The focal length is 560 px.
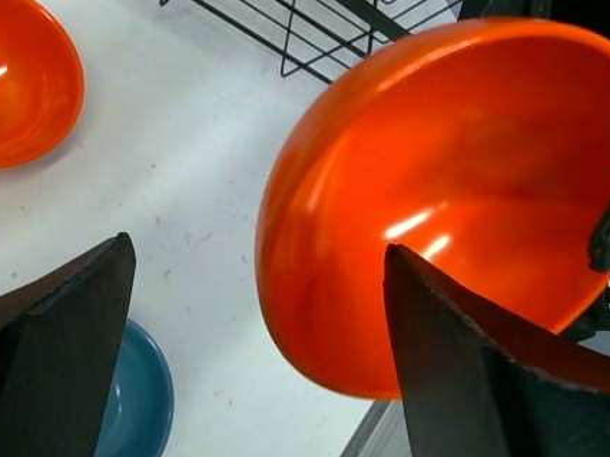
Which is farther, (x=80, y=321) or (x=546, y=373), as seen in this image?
(x=80, y=321)

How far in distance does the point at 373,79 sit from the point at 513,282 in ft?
0.313

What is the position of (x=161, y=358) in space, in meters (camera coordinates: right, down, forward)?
(-0.089, 0.080, 0.349)

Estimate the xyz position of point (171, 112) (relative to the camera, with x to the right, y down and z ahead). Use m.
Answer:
(-0.103, -0.090, 0.423)

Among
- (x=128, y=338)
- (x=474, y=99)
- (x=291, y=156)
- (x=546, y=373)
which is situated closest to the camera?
(x=546, y=373)

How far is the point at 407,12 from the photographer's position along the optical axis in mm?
623

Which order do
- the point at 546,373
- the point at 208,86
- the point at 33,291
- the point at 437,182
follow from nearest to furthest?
the point at 546,373
the point at 33,291
the point at 437,182
the point at 208,86

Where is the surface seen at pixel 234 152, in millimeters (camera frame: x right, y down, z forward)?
(-58, -62, 456)

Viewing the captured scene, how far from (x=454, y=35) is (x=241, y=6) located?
41.1 centimetres

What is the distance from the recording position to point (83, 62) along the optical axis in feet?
1.259

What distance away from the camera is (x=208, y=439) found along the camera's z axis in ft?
1.335

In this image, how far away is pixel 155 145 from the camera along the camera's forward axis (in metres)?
0.412

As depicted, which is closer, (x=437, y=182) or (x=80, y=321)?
(x=80, y=321)

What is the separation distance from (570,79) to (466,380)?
3.43 inches

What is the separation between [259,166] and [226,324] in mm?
132

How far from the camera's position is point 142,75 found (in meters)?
0.412

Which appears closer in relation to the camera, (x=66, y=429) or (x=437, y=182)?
(x=66, y=429)

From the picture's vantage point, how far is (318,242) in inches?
6.15

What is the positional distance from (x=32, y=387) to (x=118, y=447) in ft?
0.958

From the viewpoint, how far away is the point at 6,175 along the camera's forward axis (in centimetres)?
34.4

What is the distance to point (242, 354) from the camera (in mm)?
435

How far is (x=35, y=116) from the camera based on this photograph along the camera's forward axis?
0.330 metres

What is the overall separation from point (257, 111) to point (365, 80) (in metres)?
0.374
